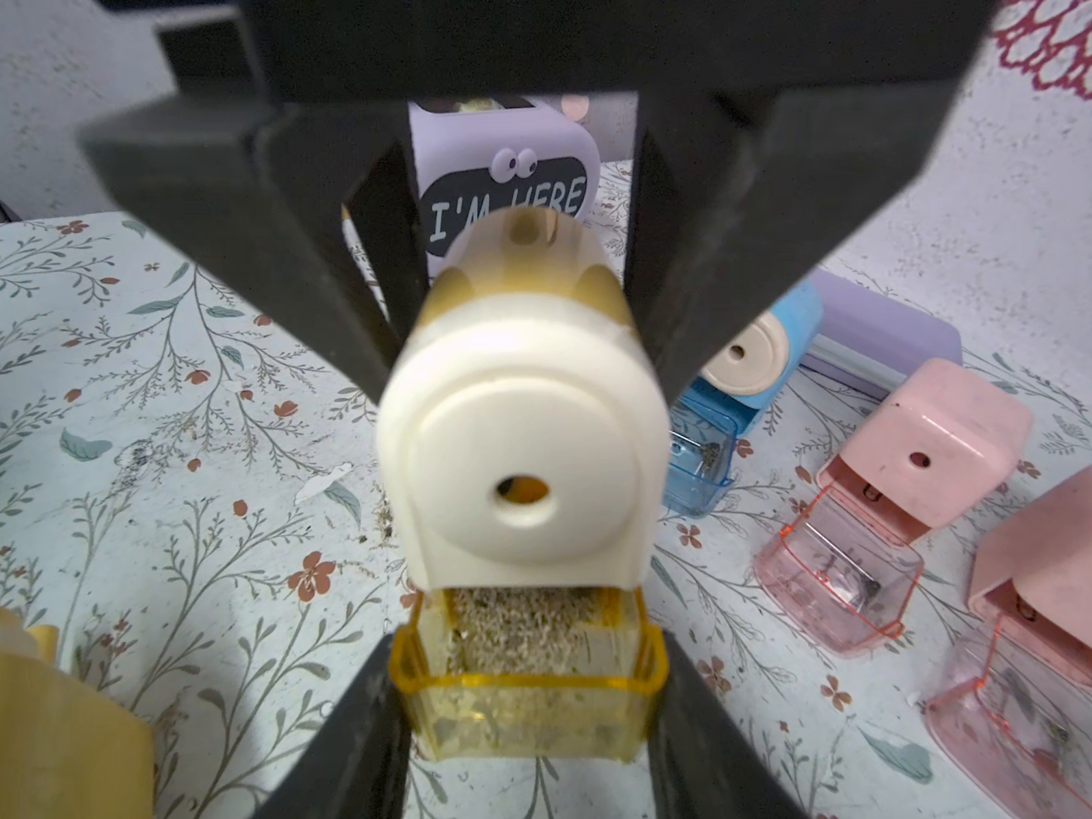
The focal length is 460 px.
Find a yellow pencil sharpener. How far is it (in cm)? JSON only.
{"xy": [554, 692], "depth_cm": 8.1}
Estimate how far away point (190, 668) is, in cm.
17.2
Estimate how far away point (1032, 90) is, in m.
0.390
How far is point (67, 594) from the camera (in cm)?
18.2
